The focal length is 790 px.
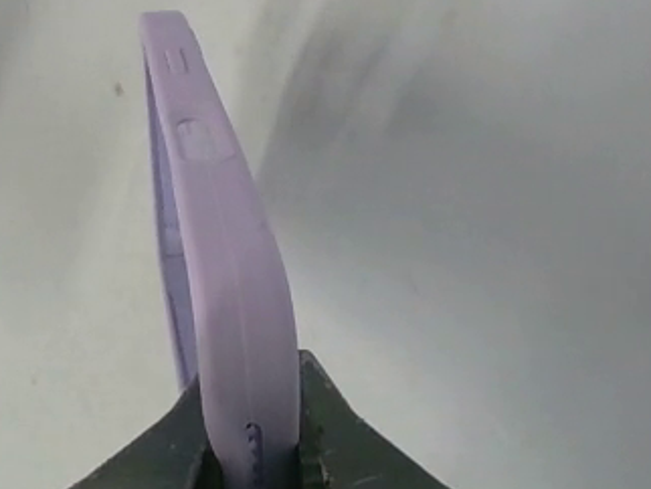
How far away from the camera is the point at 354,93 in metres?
0.252

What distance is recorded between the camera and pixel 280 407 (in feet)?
0.330

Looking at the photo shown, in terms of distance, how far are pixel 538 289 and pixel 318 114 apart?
0.090 meters

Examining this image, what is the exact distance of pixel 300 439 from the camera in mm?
99

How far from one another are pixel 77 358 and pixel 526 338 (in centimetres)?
18.0

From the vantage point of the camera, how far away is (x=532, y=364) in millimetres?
221

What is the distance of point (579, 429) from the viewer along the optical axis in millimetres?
214

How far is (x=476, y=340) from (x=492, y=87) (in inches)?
2.84

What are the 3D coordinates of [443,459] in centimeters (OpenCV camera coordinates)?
(3.4, 6.3, 23.2)

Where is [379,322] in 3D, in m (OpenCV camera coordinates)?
(0.016, 0.024, 0.245)

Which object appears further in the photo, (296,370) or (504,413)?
(504,413)

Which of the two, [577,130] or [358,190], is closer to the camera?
[577,130]

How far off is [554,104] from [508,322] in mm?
61

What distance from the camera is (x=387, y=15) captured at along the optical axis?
0.247 m

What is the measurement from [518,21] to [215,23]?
0.109 m

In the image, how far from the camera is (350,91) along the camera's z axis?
25.3cm

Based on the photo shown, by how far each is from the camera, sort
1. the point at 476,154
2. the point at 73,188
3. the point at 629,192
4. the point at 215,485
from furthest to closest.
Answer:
the point at 73,188, the point at 476,154, the point at 629,192, the point at 215,485

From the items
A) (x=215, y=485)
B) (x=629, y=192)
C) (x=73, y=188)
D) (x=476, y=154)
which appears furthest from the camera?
(x=73, y=188)

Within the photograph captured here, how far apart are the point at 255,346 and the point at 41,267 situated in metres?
0.250

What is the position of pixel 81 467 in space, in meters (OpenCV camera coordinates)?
(-0.098, 0.090, 0.308)

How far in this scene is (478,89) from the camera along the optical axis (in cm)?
23.2

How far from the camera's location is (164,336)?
0.944 feet

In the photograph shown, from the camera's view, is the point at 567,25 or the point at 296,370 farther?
the point at 567,25
